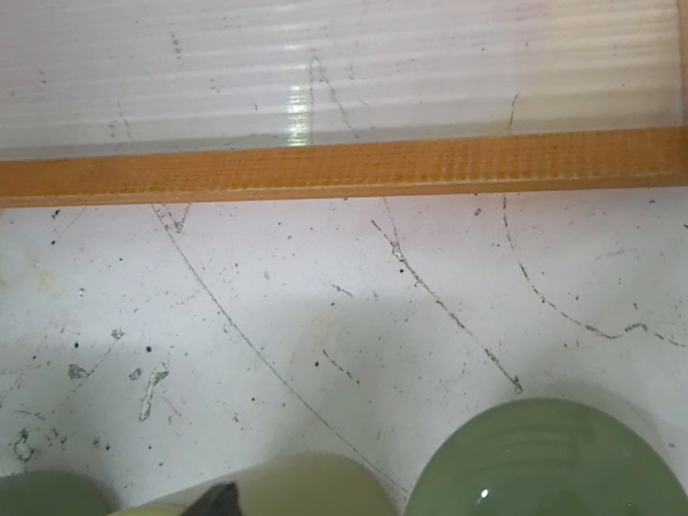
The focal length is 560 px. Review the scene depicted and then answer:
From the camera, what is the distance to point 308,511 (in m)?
0.197

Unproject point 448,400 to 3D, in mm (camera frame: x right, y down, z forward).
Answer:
(43, 52, 224)

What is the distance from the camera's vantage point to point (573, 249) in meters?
0.208

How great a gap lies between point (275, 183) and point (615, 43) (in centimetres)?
15.3

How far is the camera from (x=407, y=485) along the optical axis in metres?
0.228

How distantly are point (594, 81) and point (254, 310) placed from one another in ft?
0.575

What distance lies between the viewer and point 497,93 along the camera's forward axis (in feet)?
0.752

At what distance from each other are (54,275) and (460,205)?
204 millimetres

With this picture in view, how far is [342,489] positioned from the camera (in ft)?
0.707

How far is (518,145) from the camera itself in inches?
7.90

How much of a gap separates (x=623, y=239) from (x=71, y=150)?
0.273 metres

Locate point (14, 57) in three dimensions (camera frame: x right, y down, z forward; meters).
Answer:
(-0.170, -0.105, 0.358)

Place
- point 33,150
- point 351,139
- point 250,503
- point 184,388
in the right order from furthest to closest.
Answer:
1. point 33,150
2. point 184,388
3. point 351,139
4. point 250,503

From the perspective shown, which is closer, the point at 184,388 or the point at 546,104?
the point at 546,104

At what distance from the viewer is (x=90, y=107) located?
32.8cm

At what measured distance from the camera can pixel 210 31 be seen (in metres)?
0.303

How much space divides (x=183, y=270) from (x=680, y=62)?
0.780 ft

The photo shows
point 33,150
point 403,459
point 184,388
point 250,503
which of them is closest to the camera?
point 250,503

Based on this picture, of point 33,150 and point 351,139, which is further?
point 33,150

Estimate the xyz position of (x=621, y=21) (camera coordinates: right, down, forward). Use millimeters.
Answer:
(116, -94, 207)

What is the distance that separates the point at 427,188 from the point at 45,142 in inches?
8.47

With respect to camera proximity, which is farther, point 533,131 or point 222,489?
point 533,131

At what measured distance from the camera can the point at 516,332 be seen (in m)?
0.214
